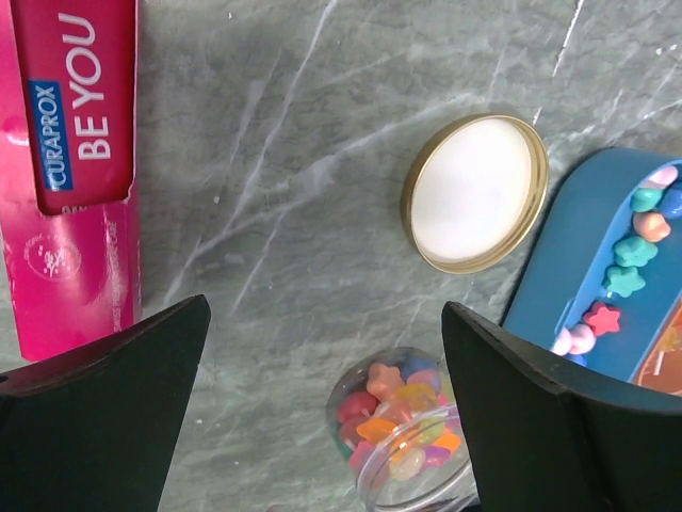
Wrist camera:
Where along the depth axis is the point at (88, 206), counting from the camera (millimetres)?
About 133 millimetres.
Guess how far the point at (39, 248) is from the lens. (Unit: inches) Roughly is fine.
About 5 inches.
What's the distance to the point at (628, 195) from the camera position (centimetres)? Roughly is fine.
About 21 centimetres.
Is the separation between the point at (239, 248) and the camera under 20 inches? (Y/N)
Y.
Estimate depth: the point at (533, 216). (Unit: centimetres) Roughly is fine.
About 23 centimetres.
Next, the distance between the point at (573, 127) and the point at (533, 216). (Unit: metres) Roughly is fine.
About 0.05 metres.
